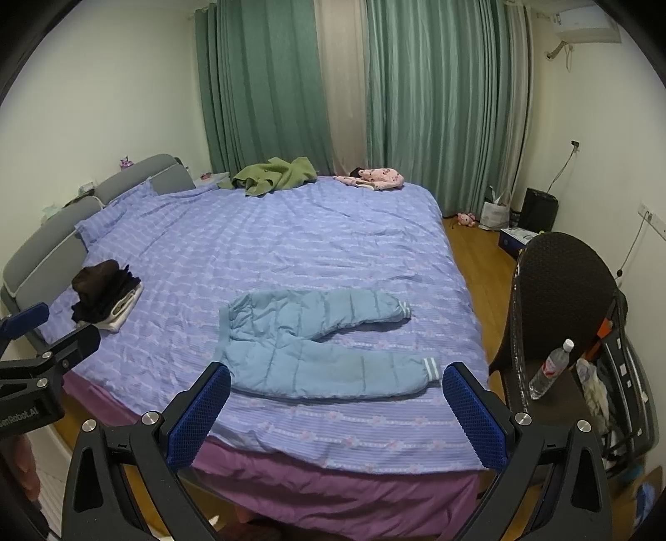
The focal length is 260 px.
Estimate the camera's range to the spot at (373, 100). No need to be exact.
177 centimetres.

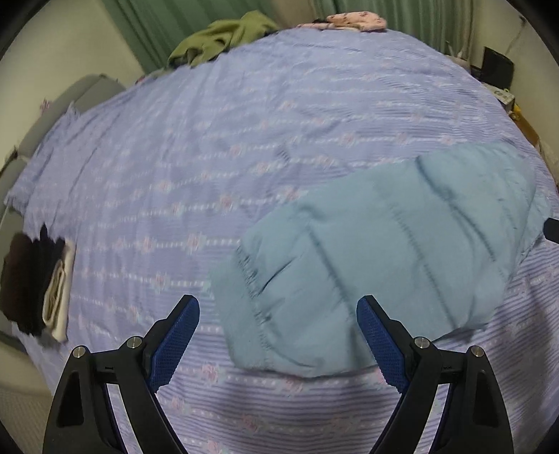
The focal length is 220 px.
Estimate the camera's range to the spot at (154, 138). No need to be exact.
41 centimetres.

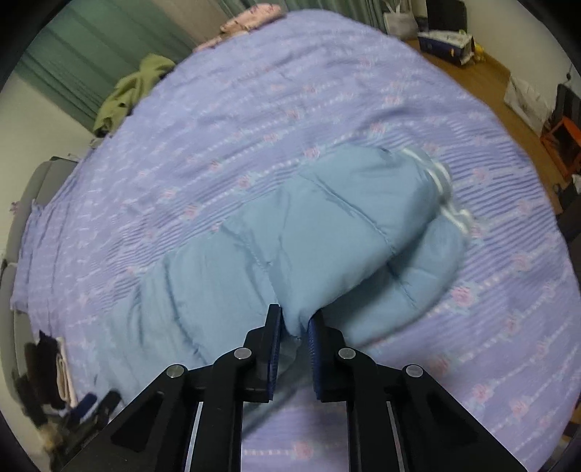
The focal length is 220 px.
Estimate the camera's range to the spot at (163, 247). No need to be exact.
26 centimetres.

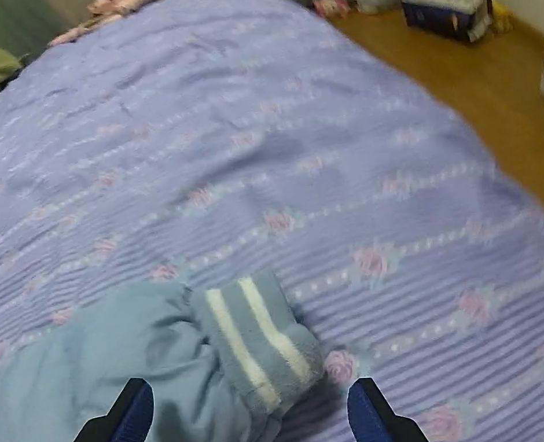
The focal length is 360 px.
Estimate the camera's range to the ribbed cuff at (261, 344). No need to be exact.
14 centimetres.

